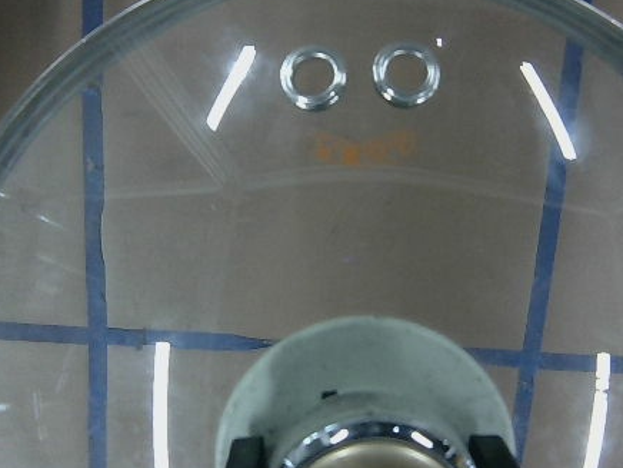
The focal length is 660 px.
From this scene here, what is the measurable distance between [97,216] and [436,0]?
0.642 feet

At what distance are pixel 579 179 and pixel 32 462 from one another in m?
0.321

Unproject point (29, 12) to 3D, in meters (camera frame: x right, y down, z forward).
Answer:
(-0.135, -0.106, 0.320)

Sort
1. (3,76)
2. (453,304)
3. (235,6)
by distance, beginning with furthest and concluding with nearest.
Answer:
1. (453,304)
2. (3,76)
3. (235,6)

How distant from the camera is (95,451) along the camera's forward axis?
357 millimetres

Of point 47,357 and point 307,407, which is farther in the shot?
point 47,357

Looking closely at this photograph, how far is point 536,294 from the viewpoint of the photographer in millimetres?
358

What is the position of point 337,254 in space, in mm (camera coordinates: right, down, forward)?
(14, 11, 350)

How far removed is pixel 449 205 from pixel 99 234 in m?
0.180

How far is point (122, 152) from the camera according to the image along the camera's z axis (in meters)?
0.328

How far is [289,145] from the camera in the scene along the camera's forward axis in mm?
332

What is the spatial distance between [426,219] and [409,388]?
0.657 feet

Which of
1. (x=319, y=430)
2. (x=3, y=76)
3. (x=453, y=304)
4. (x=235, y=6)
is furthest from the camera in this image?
(x=453, y=304)

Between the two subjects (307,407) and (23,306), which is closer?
(307,407)

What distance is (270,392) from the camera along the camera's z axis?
158 mm

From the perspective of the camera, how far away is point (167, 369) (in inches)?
14.07

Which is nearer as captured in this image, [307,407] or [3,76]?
[307,407]

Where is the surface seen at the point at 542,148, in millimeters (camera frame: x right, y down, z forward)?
(117, -44, 336)

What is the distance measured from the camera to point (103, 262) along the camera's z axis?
1.122 ft

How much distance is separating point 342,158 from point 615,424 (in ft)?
0.703

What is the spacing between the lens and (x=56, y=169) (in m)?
0.326

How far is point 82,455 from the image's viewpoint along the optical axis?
0.356m
